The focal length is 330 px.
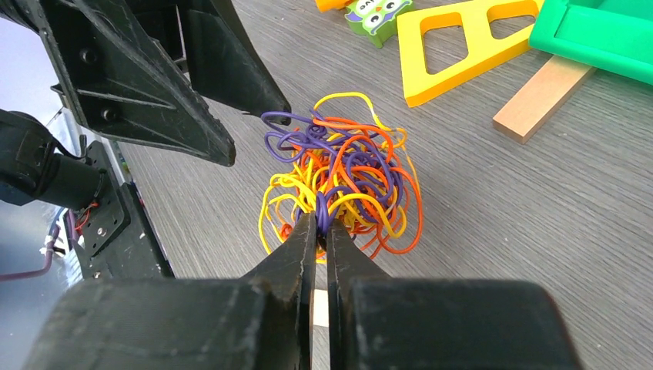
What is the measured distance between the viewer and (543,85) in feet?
0.748

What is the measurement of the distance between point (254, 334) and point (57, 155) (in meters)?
0.496

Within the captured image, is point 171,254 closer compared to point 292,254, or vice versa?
point 292,254

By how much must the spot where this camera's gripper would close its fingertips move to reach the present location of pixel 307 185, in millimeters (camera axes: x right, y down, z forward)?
(-6, -17, 1)

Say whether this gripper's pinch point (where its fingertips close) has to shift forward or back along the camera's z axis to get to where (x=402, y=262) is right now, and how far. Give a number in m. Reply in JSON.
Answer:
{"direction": "forward", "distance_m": 0.091}

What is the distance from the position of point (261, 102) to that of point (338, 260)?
0.128 m

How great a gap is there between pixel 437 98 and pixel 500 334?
27.1 centimetres

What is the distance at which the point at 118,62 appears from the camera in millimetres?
156

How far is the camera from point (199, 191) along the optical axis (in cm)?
37.0

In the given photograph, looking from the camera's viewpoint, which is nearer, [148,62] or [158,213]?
[148,62]

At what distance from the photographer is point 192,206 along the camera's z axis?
14.43 inches

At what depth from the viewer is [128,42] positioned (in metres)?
0.139

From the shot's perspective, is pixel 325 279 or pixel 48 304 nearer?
pixel 325 279

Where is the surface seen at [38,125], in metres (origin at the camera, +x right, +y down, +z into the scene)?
(-0.332, -0.070, 0.377)

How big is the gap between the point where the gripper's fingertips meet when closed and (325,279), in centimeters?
12.6

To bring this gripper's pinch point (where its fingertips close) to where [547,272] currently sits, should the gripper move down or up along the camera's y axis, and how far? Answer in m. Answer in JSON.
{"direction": "down", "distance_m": 0.035}

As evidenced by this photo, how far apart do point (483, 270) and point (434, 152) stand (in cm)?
9.4

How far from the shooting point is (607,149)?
207mm

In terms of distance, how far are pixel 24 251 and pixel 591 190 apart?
2.315 ft

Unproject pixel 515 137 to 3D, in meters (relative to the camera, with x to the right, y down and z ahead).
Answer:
(0.131, -0.034, 0.231)

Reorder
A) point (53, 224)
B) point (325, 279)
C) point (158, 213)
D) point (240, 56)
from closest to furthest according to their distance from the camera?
point (240, 56)
point (325, 279)
point (158, 213)
point (53, 224)

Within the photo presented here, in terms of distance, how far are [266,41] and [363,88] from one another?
0.572 ft

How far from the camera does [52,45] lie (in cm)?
14.4

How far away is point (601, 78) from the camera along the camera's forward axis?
22.4 centimetres

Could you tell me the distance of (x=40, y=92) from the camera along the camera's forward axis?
24.09 inches

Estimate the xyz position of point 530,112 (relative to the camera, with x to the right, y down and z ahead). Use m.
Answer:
(0.138, -0.050, 0.225)

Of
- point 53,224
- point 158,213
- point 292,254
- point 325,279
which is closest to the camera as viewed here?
point 292,254
